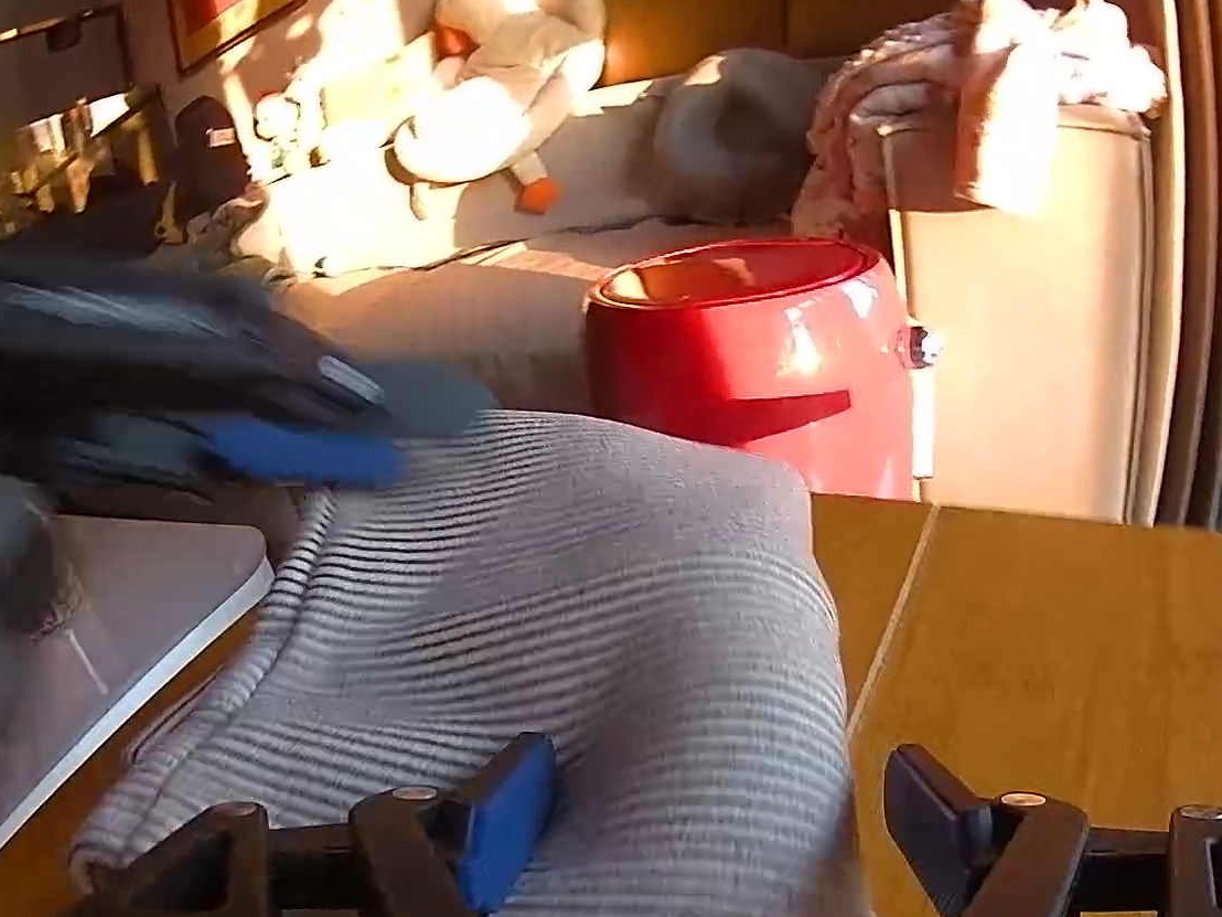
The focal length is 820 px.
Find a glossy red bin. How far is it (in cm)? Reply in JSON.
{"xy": [757, 360], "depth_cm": 51.4}
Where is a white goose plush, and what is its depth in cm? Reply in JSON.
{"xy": [500, 93], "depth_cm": 135.2}
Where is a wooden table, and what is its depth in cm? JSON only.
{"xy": [1206, 701], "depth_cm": 20.7}
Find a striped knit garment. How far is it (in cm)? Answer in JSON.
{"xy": [555, 636], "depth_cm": 17.4}
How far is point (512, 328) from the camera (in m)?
0.96
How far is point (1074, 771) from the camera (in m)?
0.20
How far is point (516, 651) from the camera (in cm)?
17.2
